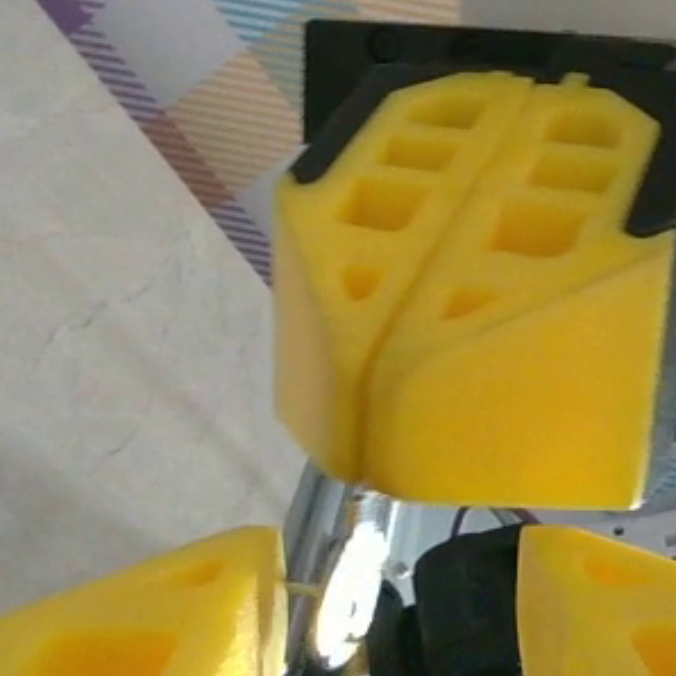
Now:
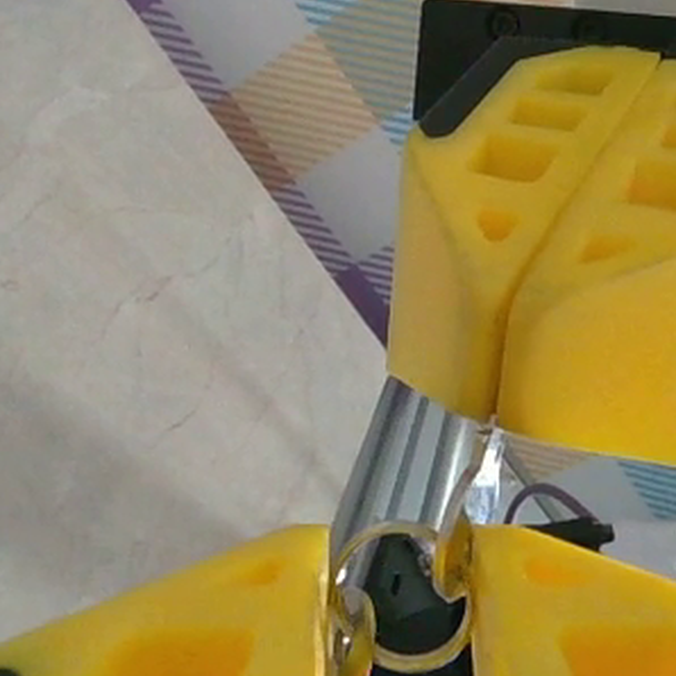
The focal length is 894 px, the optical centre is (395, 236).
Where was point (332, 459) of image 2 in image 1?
[277, 475]
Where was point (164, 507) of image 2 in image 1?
[104, 534]
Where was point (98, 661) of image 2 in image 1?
on the gripper
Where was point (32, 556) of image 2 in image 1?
out of view
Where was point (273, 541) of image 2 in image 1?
on the gripper
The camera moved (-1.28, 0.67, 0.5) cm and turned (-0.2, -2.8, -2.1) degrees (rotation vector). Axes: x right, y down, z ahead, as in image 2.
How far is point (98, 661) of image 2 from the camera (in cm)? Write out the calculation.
Same point in image 1: it moves with the camera, so can't triangulate
Depth by eye ≈ 6.6 cm
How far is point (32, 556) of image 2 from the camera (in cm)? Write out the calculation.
Same point in image 1: out of view, so can't triangulate
Depth by eye ≈ 35.6 cm
